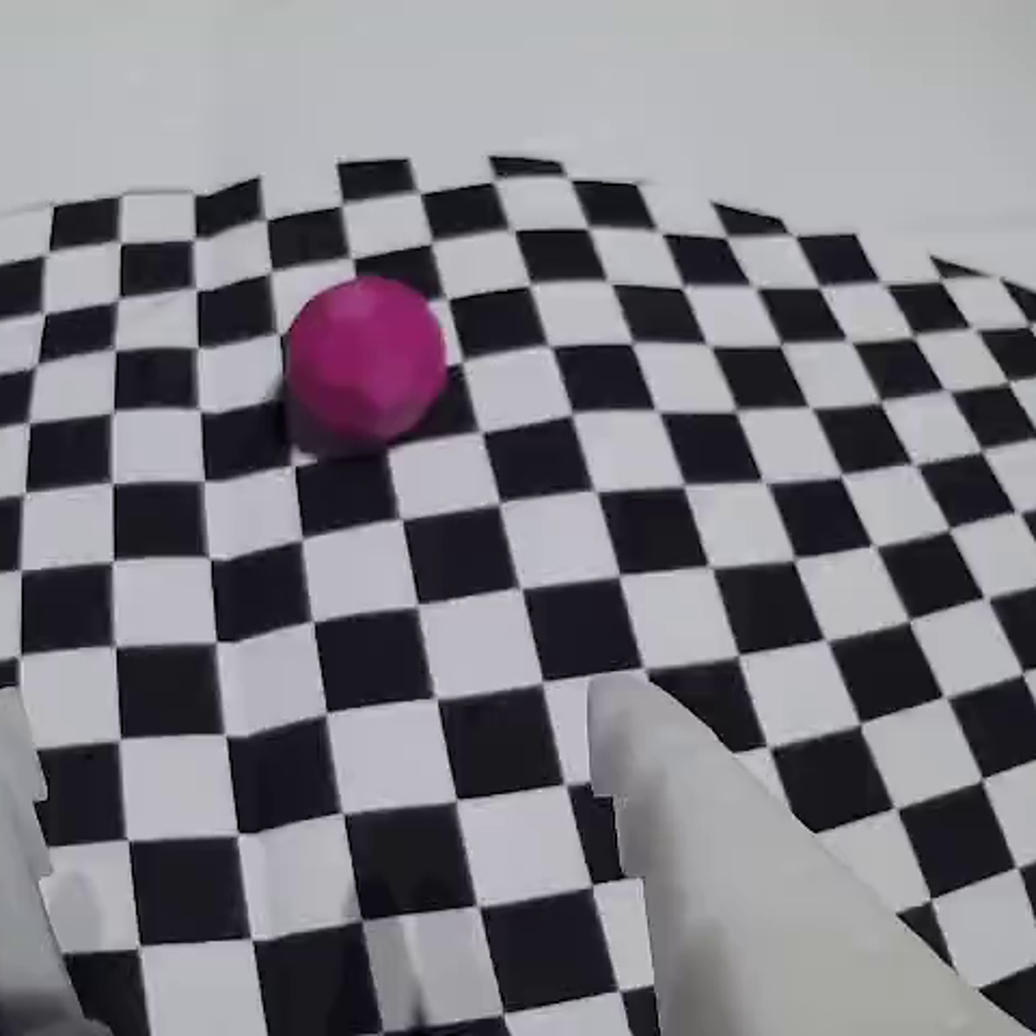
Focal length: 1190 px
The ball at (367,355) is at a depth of 23 centimetres.
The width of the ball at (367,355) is 3 centimetres.
